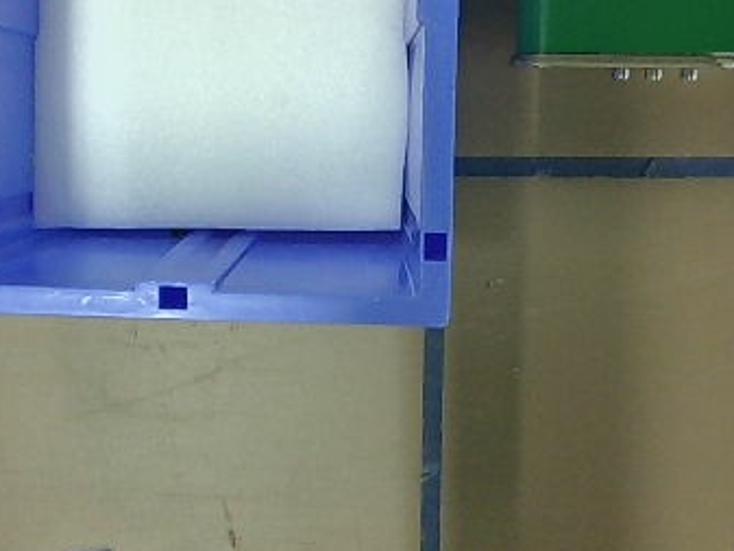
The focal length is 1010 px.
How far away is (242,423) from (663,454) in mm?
213

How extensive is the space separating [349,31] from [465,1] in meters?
0.068

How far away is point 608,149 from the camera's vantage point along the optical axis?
1.610 ft

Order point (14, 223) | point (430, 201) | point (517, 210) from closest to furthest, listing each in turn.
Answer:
point (430, 201) → point (14, 223) → point (517, 210)

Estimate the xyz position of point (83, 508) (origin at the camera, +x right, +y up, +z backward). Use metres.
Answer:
(-0.147, -0.121, -0.529)

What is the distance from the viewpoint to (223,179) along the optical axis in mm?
459

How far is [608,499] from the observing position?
52.2cm

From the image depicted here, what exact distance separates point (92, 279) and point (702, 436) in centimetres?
31.3

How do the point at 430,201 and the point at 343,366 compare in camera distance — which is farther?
the point at 343,366

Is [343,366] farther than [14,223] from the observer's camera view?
Yes

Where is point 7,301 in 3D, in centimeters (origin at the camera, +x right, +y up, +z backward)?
(-13.2, -1.0, -36.7)

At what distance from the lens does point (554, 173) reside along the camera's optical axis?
49.3 centimetres

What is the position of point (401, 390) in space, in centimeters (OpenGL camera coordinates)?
(1.7, -5.8, -51.5)

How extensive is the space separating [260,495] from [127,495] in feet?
0.227

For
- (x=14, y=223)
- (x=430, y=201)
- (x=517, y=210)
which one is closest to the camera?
(x=430, y=201)

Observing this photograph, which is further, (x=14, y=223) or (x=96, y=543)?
(x=96, y=543)

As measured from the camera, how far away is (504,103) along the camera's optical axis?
488 mm

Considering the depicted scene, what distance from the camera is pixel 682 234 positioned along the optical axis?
19.59 inches

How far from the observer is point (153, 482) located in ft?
1.726

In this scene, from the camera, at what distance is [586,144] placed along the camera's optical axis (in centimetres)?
49.1

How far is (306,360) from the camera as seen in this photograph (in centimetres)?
51.3

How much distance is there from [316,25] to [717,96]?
19.7 cm

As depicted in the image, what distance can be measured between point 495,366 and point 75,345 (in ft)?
0.700
